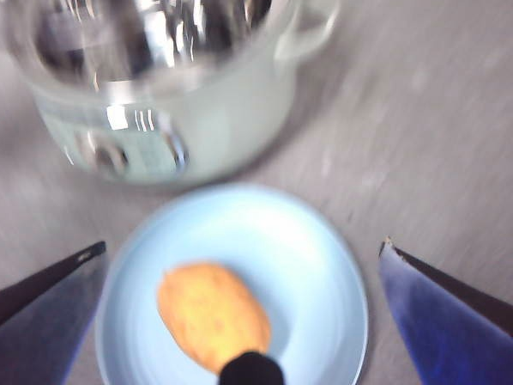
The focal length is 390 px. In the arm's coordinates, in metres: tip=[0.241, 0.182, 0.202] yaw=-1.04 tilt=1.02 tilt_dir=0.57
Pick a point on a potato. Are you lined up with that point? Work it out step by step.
Potato: pixel (210, 312)
Going straight down, the gripper lands at: (256, 354)
Offset right in the picture ≈ -0.030 m
Offset up in the picture ≈ 0.024 m
Picture right, in the arm's axes = (cos(yaw), sin(yaw)) = (cos(-1.04), sin(-1.04)) = (0.506, -0.862)
Picture up, in the arm's axes = (-sin(yaw), cos(yaw)) = (0.862, 0.506)
Move = offset right × picture right + offset up × picture up = -0.030 × (0.506, -0.862) + 0.024 × (0.862, 0.506) = (0.006, 0.038) m
Goal = tip + move = (0.241, 0.182) + (0.006, 0.038) = (0.247, 0.220) m
Length of the move = √(0.006² + 0.038²) = 0.038 m
Lined up (within 0.02 m)? 0.038 ≥ 0.02, so no
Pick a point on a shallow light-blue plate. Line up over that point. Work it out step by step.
Shallow light-blue plate: pixel (296, 265)
Going straight down, the gripper lands at: (256, 354)
Offset right in the picture ≈ 0.033 m
Offset up in the picture ≈ 0.077 m
Picture right, in the arm's axes = (cos(yaw), sin(yaw)) = (cos(-1.04), sin(-1.04)) = (0.506, -0.862)
Picture up, in the arm's axes = (-sin(yaw), cos(yaw)) = (0.862, 0.506)
Move = offset right × picture right + offset up × picture up = 0.033 × (0.506, -0.862) + 0.077 × (0.862, 0.506) = (0.083, 0.011) m
Goal = tip + move = (0.241, 0.182) + (0.083, 0.011) = (0.324, 0.193) m
Length of the move = √(0.083² + 0.011²) = 0.084 m
Lined up before the move (within 0.02 m)? 0.084 ≥ 0.02, so no
